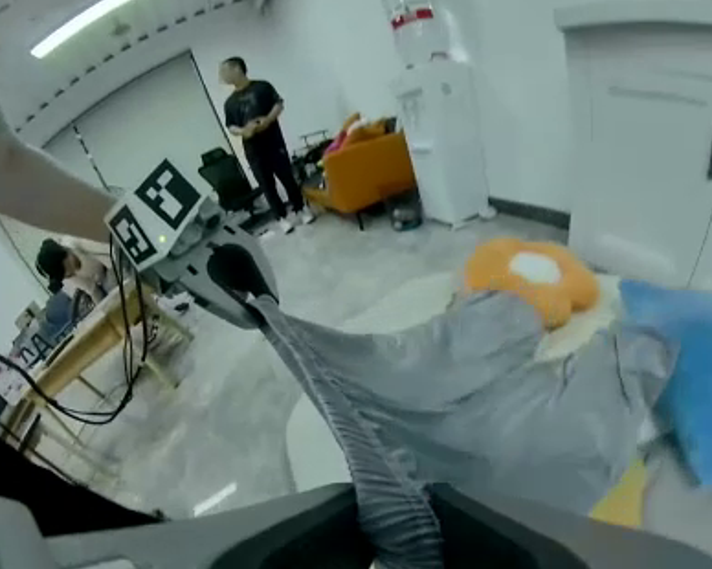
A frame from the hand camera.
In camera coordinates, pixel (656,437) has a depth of 192 millimeters.
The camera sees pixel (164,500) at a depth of 642 millimeters.
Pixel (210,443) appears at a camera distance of 777 millimeters.
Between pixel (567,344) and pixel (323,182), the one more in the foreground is pixel (567,344).
